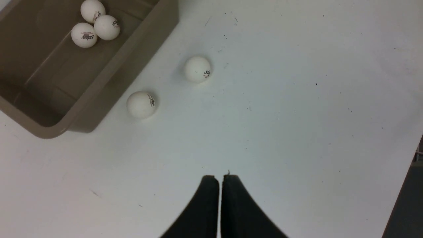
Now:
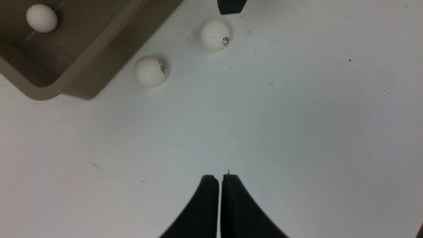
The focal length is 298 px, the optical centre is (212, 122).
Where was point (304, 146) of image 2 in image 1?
[281, 162]
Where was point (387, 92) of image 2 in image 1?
[349, 110]
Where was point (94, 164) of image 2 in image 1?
[95, 192]
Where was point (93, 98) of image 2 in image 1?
[91, 131]
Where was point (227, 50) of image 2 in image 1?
[209, 81]
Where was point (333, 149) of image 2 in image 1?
[306, 164]
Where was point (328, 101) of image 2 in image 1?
[299, 122]
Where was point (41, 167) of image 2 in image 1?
[46, 199]
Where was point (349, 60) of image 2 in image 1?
[316, 84]
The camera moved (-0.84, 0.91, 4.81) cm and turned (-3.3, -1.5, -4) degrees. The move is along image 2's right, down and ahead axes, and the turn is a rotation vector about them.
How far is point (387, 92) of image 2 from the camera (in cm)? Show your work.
Same point in image 1: (349, 110)
Lens distortion: small
With the camera's turn undone = (349, 110) rotated by (3.3, 1.5, 4) degrees = (360, 103)
Parallax in x = 360 - 387 = -27 px
Pixels from centre = 360 - 212 = 148 px
Depth = (focal length * move right - pixels from centre * move ahead) / parallax = (298 * (-0.84) - 148 * 4.81) / (-27) = (-250.32 - 711.88) / (-27) = -962.2 / (-27) = 35.6 cm
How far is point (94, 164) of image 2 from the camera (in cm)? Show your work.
Same point in image 1: (95, 192)
Lens distortion: small
With the camera's turn undone = (95, 192) rotated by (3.3, 1.5, 4) degrees = (101, 166)
Parallax in x = 101 - 94 = 7 px, too small to triangulate
Estimated depth ~ 37.9 cm
